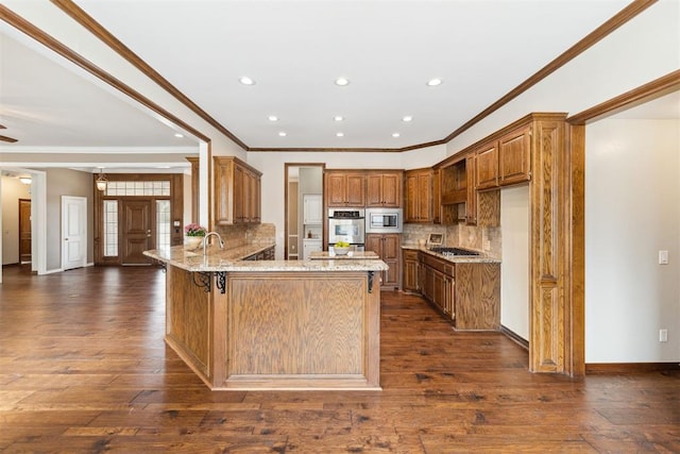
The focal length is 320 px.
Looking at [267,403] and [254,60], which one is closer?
[267,403]

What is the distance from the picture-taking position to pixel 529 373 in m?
2.97

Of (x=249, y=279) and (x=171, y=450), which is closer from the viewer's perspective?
(x=171, y=450)

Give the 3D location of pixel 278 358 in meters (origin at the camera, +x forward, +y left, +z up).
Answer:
(2.73, 0.52, -1.12)

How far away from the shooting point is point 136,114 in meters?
4.52

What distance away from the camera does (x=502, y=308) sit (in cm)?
414

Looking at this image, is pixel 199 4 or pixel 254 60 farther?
pixel 254 60

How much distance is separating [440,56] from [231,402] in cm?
336

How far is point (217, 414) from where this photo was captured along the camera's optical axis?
235cm

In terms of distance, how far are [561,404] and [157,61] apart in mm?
4449

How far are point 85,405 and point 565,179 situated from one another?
173 inches

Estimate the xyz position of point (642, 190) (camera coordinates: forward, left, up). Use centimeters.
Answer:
(297, -278, 33)

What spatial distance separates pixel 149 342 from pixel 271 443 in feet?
7.89

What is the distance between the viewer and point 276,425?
2217 millimetres

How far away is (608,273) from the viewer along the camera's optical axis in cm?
295

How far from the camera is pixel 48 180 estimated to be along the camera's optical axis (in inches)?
329

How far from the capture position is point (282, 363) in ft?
8.97

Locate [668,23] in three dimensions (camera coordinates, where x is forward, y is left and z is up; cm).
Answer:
(205, -209, 129)

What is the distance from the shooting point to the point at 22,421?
7.36 ft

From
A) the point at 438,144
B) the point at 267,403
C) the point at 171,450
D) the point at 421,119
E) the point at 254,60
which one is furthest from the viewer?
the point at 438,144

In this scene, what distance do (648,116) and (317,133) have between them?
406cm

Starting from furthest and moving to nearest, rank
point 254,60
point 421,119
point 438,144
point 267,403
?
point 438,144 → point 421,119 → point 254,60 → point 267,403

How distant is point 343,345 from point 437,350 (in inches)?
52.0
